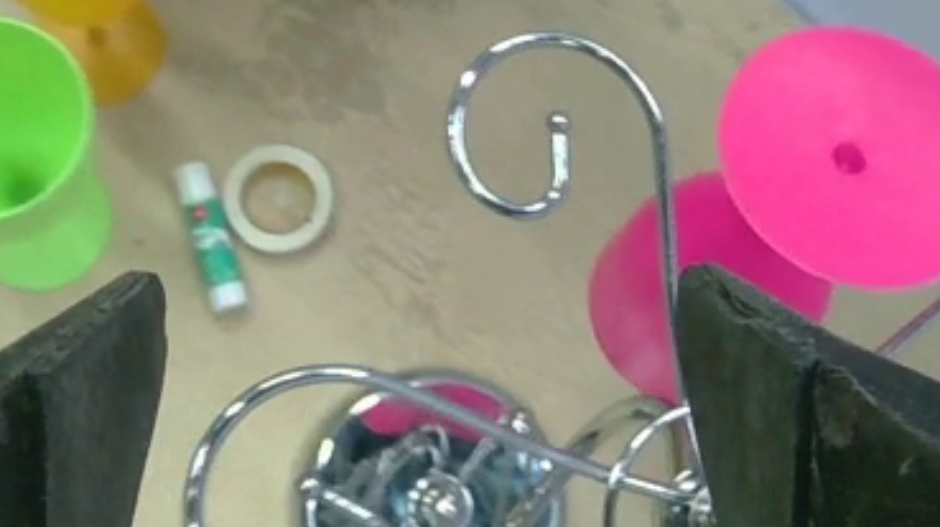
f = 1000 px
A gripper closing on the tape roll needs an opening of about 0.06 metres.
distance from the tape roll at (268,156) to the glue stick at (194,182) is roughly 0.05 metres
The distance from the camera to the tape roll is 0.57 metres.
